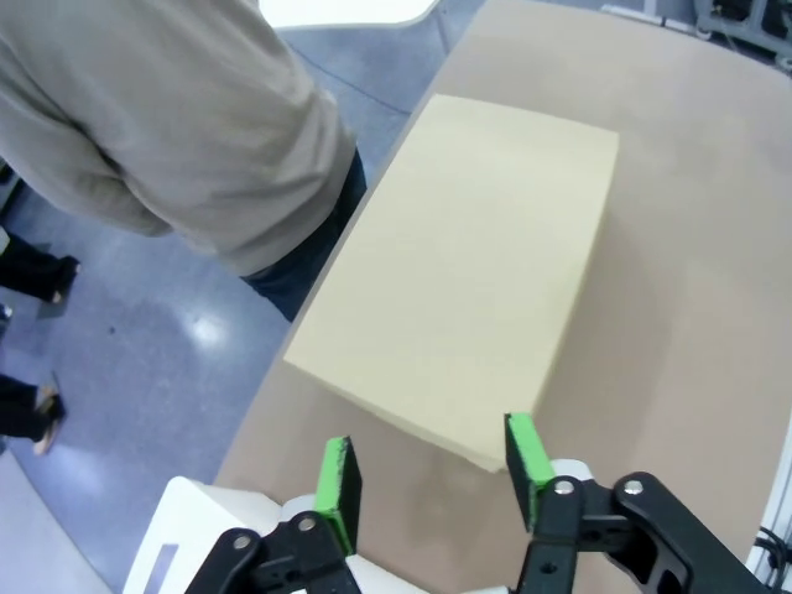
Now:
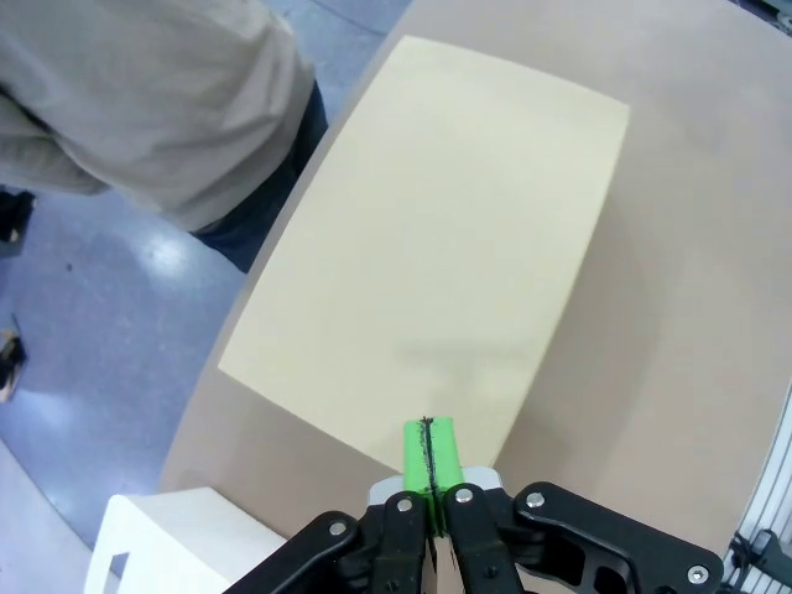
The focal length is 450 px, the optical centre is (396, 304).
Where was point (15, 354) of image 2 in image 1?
[54, 410]
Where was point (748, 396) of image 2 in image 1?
[758, 386]
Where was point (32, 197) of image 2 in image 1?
[76, 262]
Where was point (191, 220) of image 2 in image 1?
[243, 265]
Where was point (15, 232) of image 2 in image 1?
[58, 294]
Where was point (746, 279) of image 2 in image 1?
[745, 280]
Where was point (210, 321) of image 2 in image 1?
[252, 383]
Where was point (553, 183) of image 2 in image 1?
[557, 200]
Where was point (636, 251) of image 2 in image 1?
[641, 265]
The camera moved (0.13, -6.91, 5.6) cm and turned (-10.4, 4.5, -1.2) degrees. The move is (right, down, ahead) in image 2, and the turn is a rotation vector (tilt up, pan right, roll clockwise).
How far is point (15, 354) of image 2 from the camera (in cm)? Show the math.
Match in image 1: (54, 410)
Lens distortion: too large to triangulate
Depth by eye ≈ 178.2 cm
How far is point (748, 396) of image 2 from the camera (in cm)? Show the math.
Match in image 1: (758, 386)
Lens distortion: too large to triangulate
Depth by eye ≈ 35.8 cm
